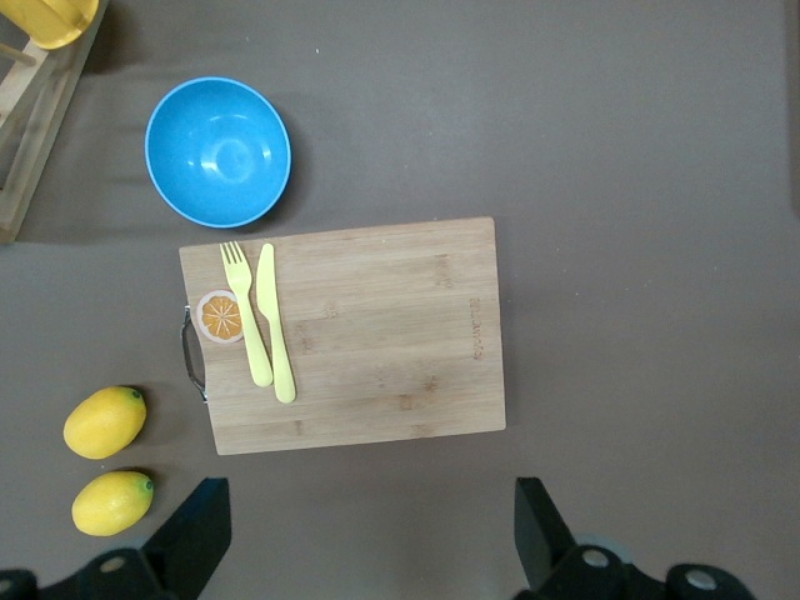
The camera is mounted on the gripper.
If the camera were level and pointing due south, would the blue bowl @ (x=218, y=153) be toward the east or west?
east
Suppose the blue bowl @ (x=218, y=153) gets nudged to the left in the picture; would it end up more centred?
no
